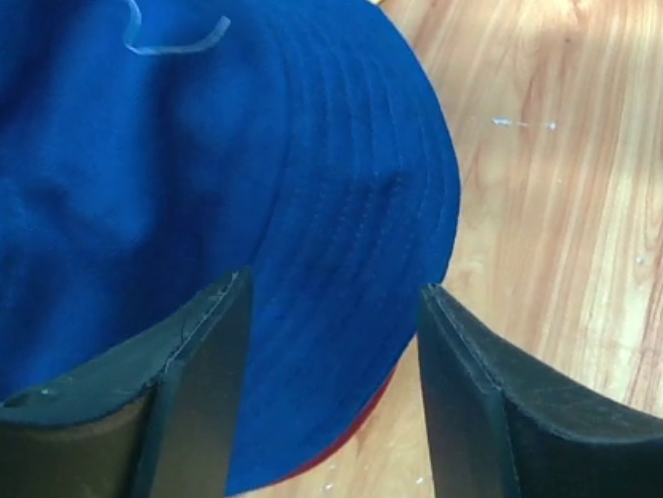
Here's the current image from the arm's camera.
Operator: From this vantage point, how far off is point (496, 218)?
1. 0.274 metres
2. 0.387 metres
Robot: 2
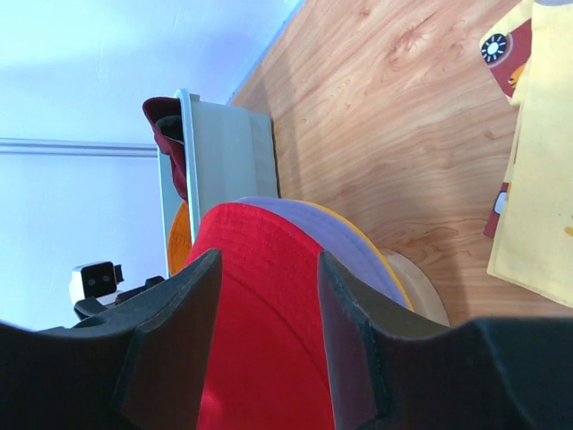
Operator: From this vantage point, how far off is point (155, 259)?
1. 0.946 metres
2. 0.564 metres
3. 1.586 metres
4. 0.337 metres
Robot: 1
